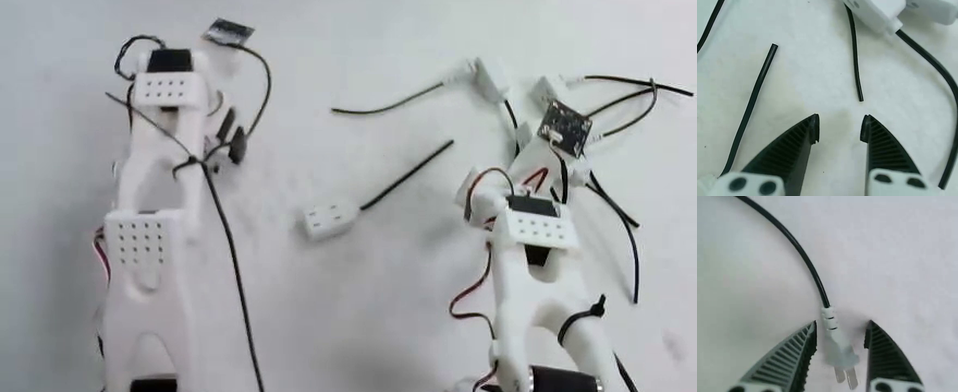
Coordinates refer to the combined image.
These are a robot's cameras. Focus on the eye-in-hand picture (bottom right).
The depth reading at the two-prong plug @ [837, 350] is 11.9 cm.
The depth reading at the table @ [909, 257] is 10.8 cm.
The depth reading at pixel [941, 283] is 11.2 cm.
